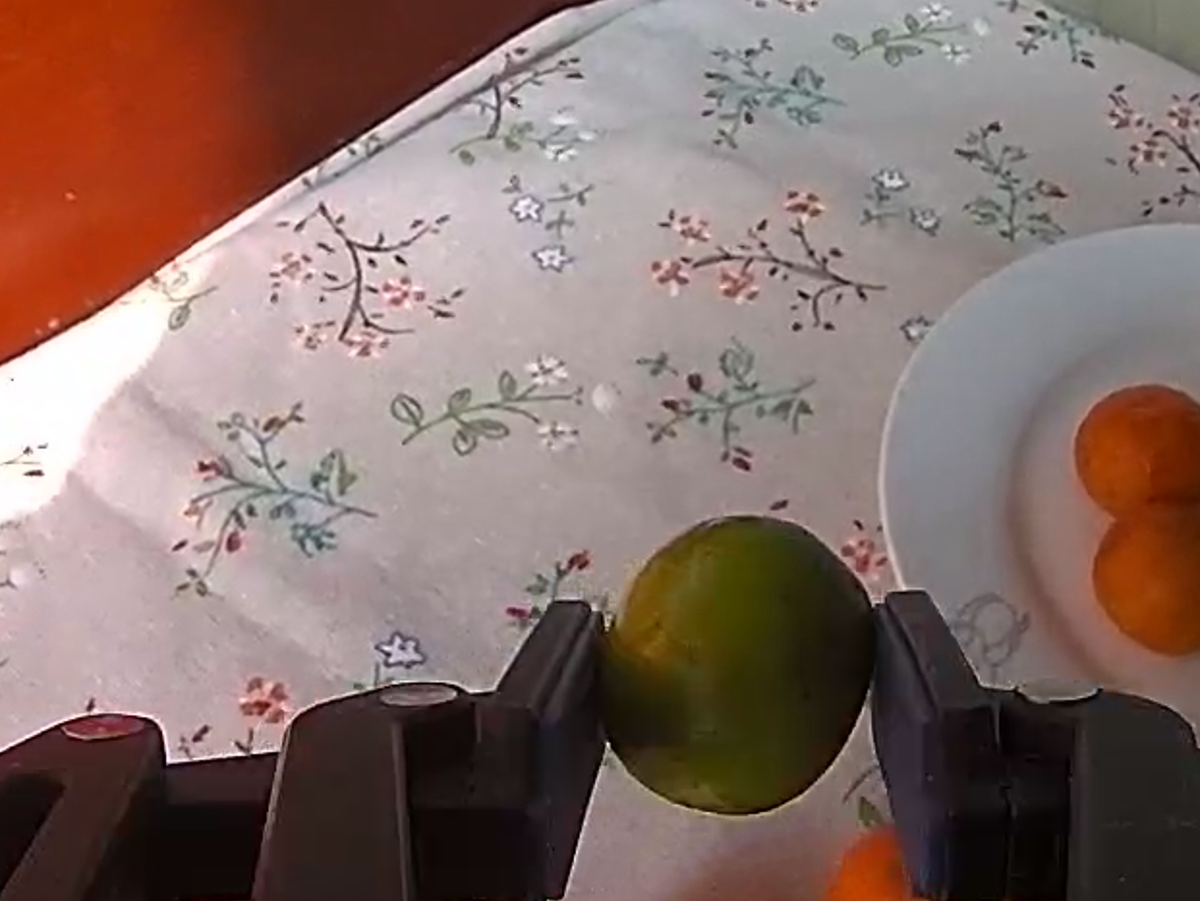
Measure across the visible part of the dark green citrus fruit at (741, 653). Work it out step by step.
Real size ≈ 3.2 cm
Edges: (668, 800), (803, 531)
Apparent size = sqrt((803 - 668)^2 + (800 - 531)^2) = 301 px
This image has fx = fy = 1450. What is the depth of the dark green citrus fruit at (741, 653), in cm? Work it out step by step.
Distance = focal length * real size / apparent size = 1450 * 3.2 / 301 = 15.4 cm
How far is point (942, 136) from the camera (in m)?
0.433
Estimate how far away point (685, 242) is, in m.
0.388
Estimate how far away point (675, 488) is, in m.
0.325
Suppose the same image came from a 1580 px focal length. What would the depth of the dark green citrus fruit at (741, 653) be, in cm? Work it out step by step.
Distance = focal length * real size / apparent size = 1580 * 3.2 / 301 = 16.8 cm
